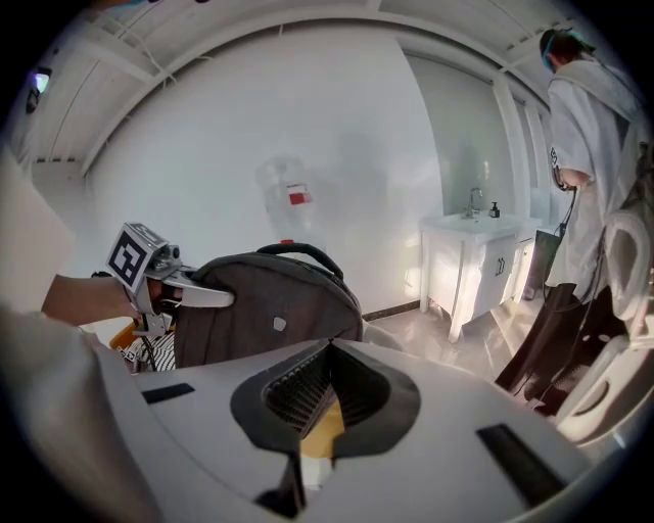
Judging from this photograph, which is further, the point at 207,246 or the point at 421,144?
the point at 207,246

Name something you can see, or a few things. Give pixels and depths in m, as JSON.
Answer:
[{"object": "backpack", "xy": [271, 307], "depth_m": 0.188}]

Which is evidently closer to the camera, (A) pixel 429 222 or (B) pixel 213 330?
(B) pixel 213 330

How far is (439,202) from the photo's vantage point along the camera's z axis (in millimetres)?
1011

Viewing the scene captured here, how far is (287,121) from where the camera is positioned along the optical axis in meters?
0.80

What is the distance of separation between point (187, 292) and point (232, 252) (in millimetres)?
1079

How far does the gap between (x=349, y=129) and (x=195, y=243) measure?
1448 mm

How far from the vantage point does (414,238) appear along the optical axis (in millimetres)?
1089

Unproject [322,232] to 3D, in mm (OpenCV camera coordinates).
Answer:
(-57, -209, 1048)

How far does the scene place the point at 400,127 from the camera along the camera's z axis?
82.9cm

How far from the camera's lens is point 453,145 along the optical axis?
91.0 centimetres

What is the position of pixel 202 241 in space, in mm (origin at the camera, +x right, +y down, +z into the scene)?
(-1023, -170, 1025)

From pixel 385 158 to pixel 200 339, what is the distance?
4.067ft

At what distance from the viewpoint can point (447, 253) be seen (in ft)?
2.87

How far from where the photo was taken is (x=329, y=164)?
2.985ft

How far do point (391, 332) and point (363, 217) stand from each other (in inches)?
36.98

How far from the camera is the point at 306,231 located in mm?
813

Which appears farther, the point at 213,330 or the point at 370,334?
the point at 370,334
